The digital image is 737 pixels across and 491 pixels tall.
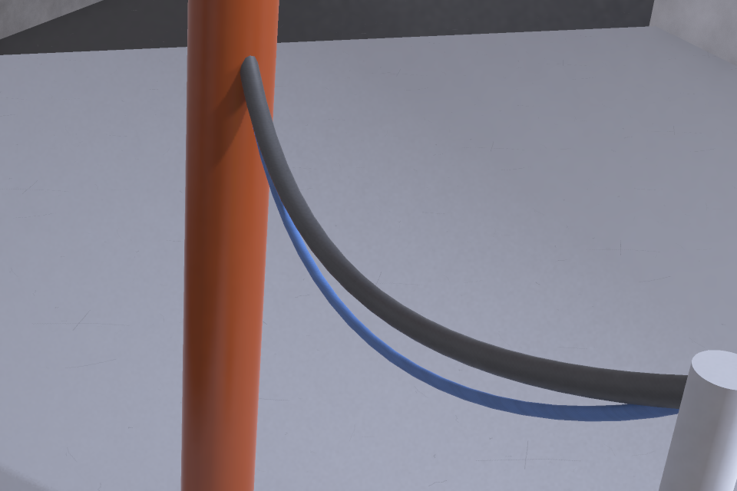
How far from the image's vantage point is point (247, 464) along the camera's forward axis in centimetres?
43.1

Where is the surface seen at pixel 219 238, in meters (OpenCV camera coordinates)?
(-0.049, -0.002, 0.380)

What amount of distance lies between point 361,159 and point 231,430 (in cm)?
50.3

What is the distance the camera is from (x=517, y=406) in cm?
25.3

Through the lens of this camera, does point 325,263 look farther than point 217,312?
No

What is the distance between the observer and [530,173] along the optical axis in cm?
90.3

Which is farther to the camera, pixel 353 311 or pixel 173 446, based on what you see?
pixel 353 311

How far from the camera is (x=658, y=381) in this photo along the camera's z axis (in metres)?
0.210

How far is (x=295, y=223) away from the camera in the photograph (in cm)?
33.6

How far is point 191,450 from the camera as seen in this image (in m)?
0.424

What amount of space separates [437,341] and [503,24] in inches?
138.31

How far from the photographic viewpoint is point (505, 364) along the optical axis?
25.2 centimetres

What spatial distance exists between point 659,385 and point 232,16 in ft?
0.628

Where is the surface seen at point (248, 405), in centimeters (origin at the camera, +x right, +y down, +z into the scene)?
(-4.4, 5.8, 41.7)

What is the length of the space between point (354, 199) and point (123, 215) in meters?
0.166

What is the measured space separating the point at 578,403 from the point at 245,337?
0.906 ft

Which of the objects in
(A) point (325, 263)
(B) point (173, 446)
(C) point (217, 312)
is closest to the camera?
(A) point (325, 263)

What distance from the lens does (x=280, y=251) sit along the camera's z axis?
2.460ft

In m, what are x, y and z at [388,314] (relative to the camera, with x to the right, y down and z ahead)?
(0.005, 0.018, 0.295)

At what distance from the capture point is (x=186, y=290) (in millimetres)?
398

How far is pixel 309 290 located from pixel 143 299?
102 mm

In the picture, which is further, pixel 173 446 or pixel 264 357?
pixel 264 357

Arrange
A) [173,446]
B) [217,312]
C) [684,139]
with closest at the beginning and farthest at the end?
[217,312] → [173,446] → [684,139]
